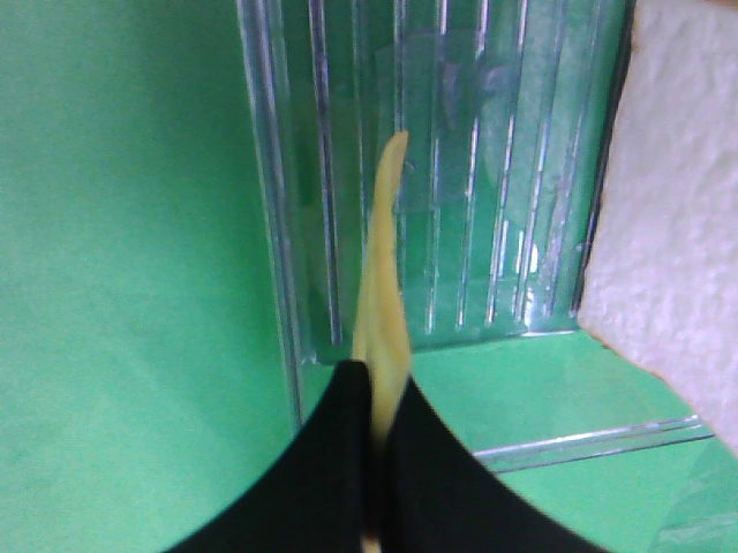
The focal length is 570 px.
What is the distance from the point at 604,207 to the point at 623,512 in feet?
0.573

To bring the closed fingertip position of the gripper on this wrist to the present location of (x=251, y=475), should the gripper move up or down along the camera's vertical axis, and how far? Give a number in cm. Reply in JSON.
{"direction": "down", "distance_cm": 5.4}

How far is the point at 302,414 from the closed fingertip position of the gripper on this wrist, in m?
0.095

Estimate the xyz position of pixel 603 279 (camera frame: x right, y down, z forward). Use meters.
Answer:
(0.077, 0.009, 0.186)

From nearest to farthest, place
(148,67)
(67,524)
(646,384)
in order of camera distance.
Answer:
(148,67) < (646,384) < (67,524)

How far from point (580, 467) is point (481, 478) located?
0.206 metres

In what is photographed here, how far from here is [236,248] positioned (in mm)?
173

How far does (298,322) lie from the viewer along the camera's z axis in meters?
0.189

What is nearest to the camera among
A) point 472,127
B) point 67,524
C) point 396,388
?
point 396,388

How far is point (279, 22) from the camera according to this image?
144 millimetres

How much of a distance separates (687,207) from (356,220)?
0.296 ft

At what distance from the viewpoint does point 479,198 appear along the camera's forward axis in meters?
0.179

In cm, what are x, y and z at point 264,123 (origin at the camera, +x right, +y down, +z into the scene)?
(-2.8, -3.5, 15.6)

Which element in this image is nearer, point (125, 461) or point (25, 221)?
point (25, 221)

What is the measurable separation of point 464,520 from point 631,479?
23.9cm

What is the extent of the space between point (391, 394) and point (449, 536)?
0.128ft

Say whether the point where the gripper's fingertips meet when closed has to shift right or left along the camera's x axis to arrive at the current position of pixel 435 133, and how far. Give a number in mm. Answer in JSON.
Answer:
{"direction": "right", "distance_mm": 20}

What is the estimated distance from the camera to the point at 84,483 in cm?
20.4

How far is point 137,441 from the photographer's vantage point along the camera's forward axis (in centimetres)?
20.0

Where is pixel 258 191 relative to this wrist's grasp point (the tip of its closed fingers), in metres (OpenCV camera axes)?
(-0.031, -0.049, 0.045)

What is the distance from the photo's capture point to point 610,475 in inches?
10.22

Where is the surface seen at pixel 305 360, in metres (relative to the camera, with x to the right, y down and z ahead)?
(-0.021, 0.038, 0.197)

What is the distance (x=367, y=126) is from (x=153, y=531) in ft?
0.581

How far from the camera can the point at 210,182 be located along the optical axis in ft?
0.530

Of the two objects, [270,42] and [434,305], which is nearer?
[270,42]

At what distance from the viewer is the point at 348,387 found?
102 mm

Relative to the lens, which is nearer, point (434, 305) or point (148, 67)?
point (148, 67)
